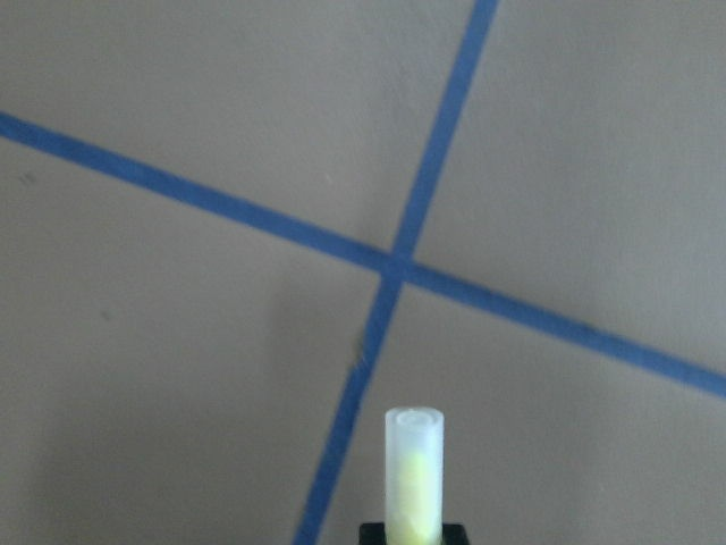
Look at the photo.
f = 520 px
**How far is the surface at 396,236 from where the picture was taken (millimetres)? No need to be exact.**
around 231 mm

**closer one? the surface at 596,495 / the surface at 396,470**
the surface at 396,470

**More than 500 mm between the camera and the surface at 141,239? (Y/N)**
N

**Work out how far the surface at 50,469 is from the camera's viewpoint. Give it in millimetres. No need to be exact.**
around 218 mm

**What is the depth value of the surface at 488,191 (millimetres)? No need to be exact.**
around 235 mm

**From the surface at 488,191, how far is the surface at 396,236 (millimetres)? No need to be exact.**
around 46 mm

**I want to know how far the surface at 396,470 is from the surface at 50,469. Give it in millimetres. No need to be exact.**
around 161 mm

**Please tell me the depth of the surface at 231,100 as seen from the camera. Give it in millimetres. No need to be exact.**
around 231 mm

